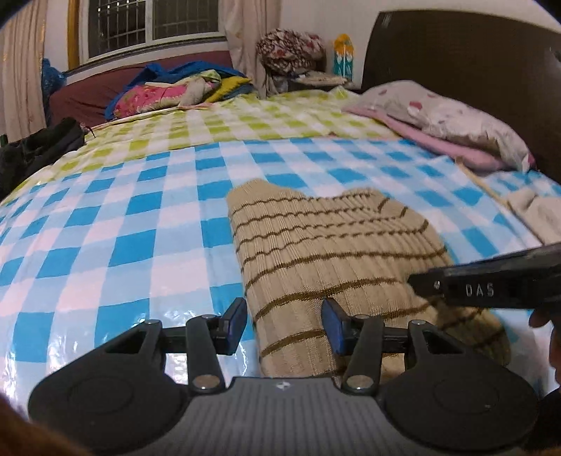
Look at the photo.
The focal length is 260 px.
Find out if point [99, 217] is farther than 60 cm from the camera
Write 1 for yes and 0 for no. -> 0
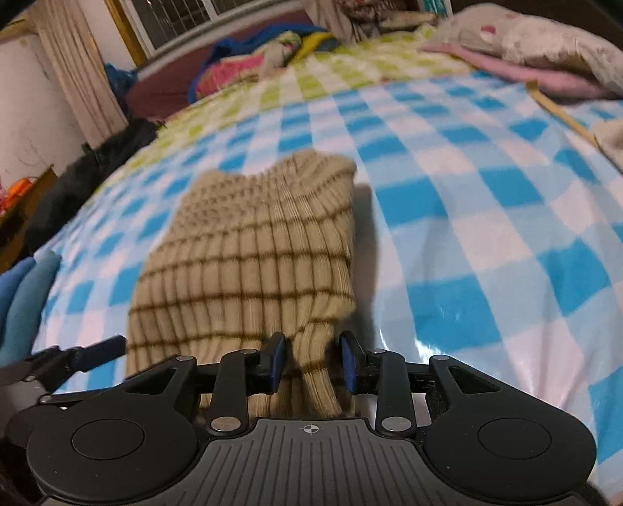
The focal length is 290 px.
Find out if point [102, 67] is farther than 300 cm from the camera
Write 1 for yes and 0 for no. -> 0
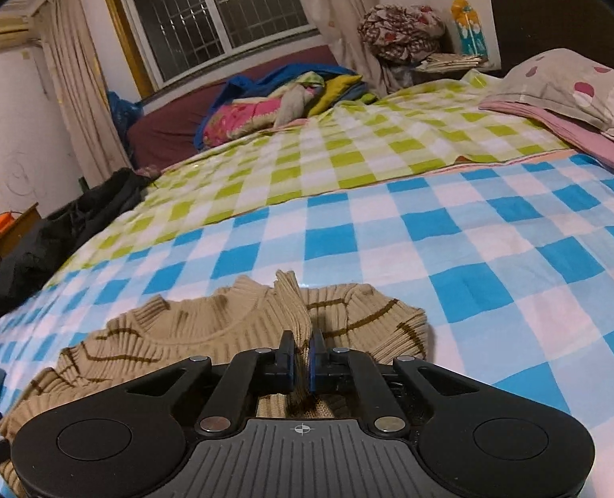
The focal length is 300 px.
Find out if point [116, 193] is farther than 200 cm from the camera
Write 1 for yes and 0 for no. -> 0
